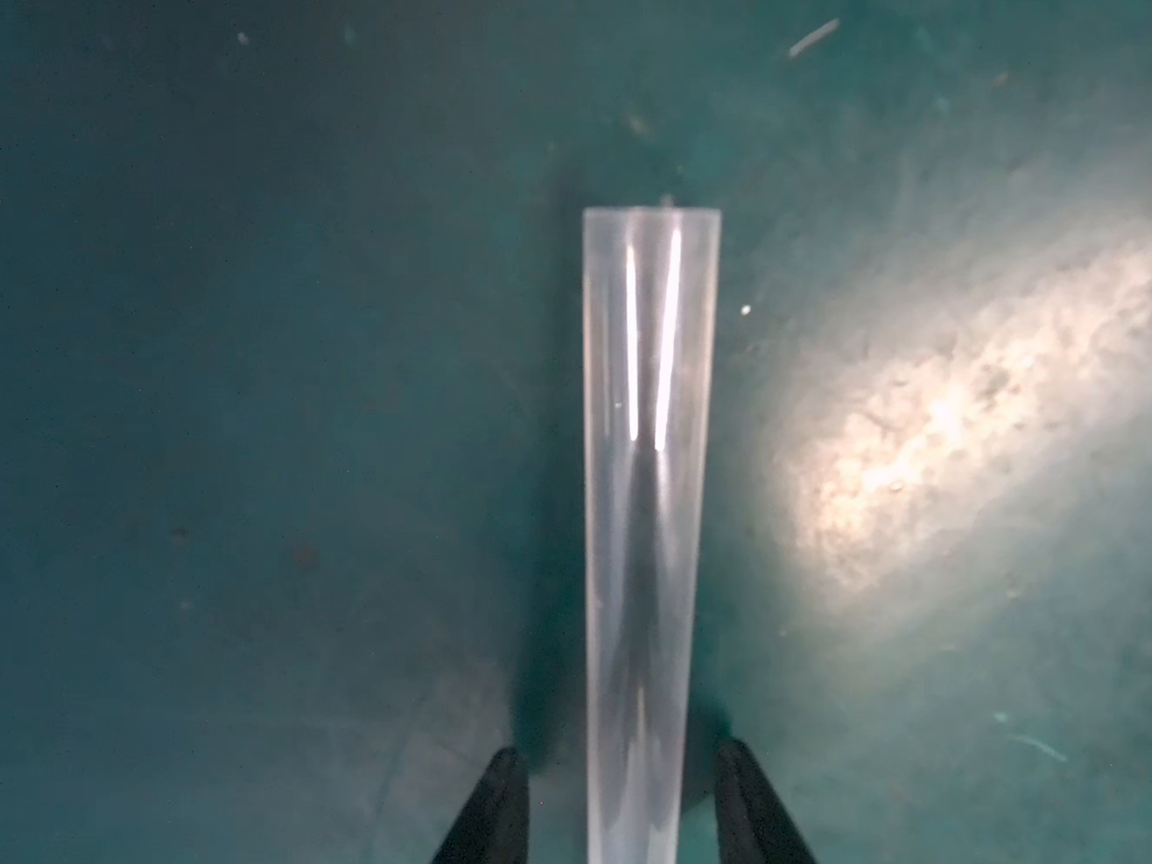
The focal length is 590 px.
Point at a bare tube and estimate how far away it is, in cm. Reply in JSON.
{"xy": [649, 340], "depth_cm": 7.3}
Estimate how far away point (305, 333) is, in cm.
7.8
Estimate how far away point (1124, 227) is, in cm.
7.0
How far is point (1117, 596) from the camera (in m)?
0.086
